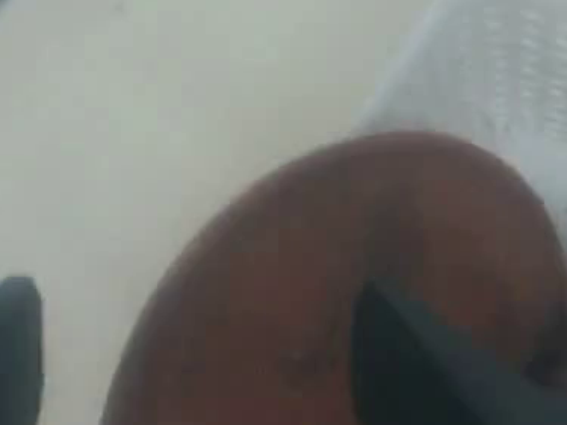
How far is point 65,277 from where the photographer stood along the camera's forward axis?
31.9cm

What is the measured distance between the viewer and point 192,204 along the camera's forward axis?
31.1cm

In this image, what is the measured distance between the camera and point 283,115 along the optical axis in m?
0.310

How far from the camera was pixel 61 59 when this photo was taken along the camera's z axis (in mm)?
350

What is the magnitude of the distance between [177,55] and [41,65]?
0.242 ft

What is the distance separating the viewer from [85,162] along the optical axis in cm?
33.1

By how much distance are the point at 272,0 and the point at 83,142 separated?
0.108 m

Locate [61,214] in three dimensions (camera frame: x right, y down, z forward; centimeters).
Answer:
(-10.0, 0.1, 32.8)

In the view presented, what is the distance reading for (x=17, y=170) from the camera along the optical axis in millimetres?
343

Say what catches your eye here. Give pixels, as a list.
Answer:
- plate [295,316]
- basket [539,46]

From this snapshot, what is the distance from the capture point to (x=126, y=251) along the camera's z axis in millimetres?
314

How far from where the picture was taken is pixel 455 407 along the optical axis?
0.286ft

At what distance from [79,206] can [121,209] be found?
0.022m

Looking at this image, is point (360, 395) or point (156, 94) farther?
point (156, 94)

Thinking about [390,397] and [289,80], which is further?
[289,80]

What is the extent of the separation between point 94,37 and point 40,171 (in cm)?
7.0

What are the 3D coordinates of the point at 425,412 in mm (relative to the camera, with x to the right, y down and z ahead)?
(17, 24, 97)
